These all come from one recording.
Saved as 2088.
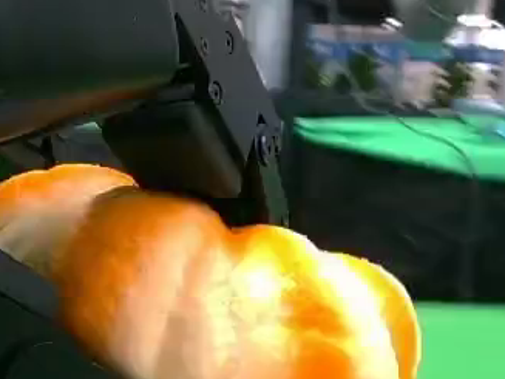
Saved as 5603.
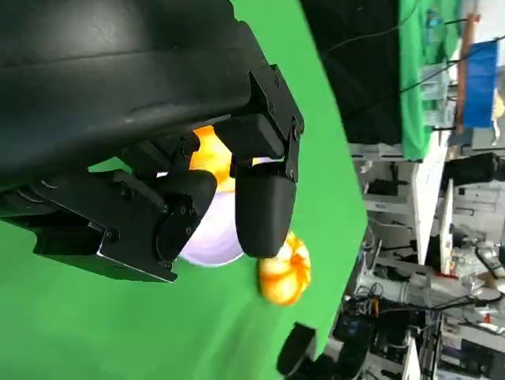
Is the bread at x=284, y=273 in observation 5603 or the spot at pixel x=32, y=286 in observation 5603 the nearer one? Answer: The spot at pixel x=32, y=286 in observation 5603
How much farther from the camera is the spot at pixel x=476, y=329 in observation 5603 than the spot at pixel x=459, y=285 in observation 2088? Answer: 1677 mm
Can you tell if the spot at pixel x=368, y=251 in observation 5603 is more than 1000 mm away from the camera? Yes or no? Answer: Yes
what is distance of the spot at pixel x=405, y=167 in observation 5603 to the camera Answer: 3142 mm
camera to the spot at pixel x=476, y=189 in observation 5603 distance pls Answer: 5656 mm
